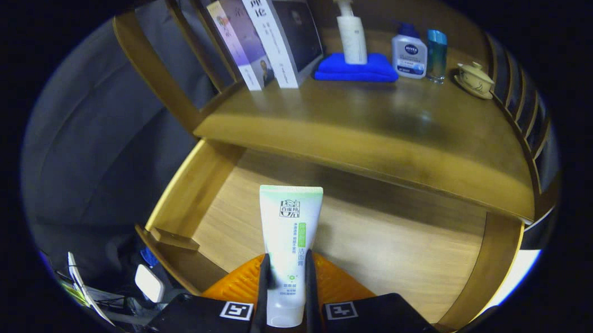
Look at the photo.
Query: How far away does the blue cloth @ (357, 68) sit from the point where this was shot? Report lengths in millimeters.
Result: It's 248 mm away.
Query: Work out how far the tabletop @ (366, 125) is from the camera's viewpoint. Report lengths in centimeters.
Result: Close to 19.9 cm.
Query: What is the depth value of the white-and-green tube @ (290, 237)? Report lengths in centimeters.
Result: About 12.6 cm.
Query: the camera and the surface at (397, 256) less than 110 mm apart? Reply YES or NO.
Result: NO
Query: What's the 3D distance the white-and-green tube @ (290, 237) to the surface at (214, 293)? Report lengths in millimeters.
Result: approx 73 mm
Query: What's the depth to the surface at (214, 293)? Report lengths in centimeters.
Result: The camera is 6.7 cm from the surface at (214, 293).
